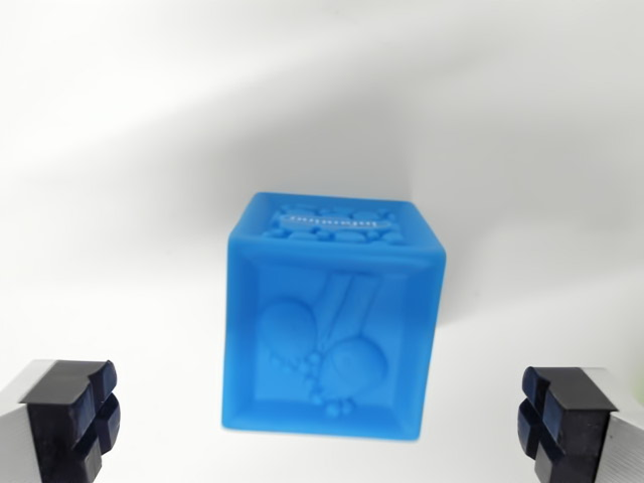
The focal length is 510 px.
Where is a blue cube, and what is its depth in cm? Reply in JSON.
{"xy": [336, 277], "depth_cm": 12.7}
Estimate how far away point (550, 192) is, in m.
0.170
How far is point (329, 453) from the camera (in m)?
0.201
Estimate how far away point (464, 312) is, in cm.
18.3
